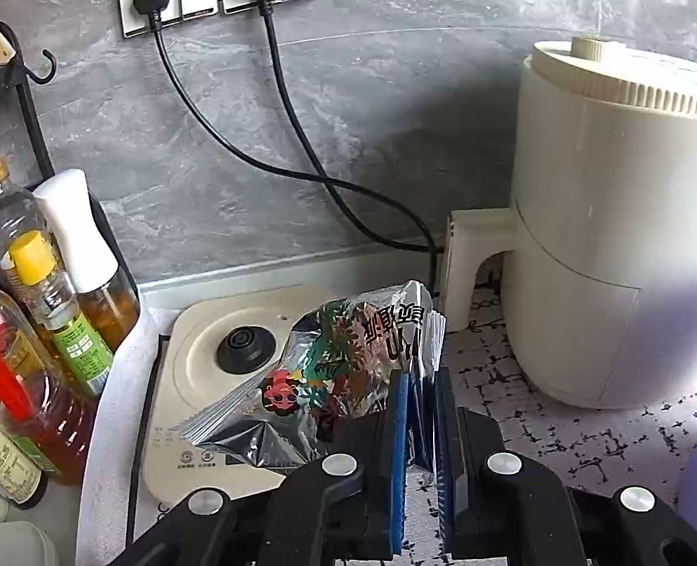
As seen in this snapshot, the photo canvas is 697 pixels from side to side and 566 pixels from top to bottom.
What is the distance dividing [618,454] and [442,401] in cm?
26.3

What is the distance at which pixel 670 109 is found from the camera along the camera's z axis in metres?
0.155

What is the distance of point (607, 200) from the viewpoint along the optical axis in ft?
0.662

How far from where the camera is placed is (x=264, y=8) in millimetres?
283

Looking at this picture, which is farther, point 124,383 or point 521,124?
point 124,383

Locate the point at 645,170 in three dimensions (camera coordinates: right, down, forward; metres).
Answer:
(0.150, -0.059, 0.178)

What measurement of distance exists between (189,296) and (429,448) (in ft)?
1.263

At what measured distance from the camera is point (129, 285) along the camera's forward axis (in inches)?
15.48

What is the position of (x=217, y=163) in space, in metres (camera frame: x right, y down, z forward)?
(-0.123, -0.108, 0.376)

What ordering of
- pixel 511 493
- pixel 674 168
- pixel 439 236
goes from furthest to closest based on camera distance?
pixel 439 236
pixel 674 168
pixel 511 493

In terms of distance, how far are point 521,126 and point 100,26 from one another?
36.5cm

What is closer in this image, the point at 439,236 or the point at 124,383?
the point at 124,383

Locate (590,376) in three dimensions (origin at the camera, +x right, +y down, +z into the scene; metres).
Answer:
(0.172, 0.069, 0.270)

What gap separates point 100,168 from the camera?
36.0cm

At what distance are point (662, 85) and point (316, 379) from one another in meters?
0.215

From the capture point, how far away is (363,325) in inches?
5.82

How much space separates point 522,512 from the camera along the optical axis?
0.062 meters

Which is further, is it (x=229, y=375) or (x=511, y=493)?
(x=229, y=375)

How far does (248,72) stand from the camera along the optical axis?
328 mm

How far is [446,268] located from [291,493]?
27.8 centimetres

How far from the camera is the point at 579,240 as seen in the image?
228mm

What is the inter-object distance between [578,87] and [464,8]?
174 millimetres

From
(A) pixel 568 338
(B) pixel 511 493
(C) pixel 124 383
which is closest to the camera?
(B) pixel 511 493
